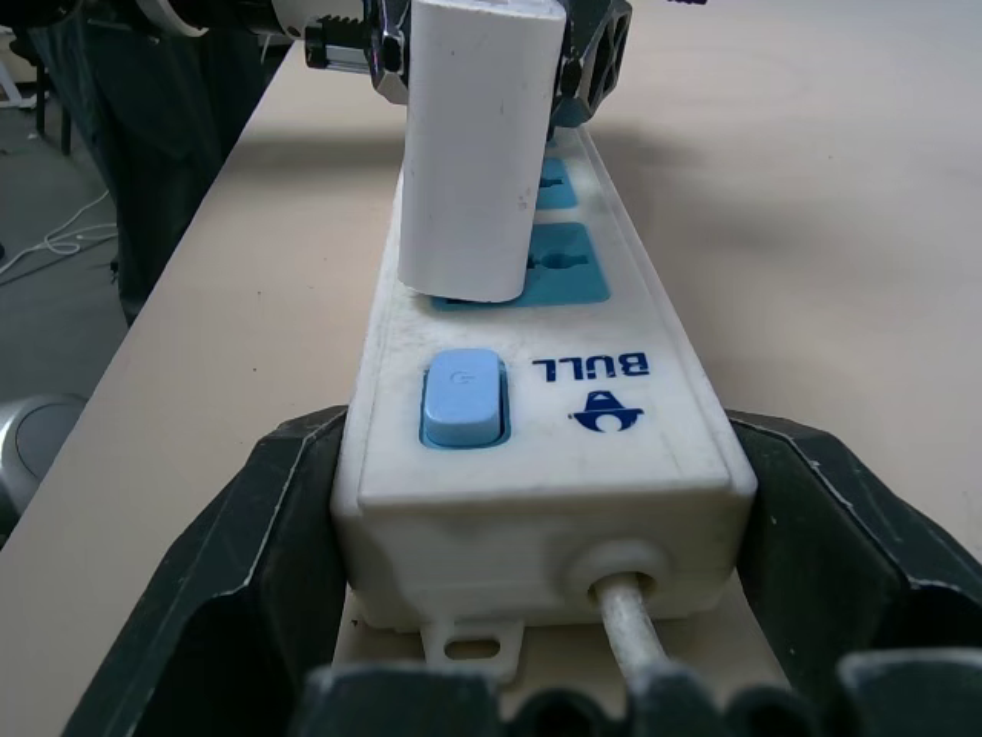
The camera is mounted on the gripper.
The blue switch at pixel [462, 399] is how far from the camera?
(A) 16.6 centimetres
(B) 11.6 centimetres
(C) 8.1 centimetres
(C)
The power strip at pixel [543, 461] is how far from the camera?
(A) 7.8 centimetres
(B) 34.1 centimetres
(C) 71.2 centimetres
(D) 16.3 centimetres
(A)
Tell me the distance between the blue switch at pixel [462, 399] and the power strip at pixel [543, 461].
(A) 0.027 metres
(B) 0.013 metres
(B)
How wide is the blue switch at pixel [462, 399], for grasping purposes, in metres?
0.010 metres.
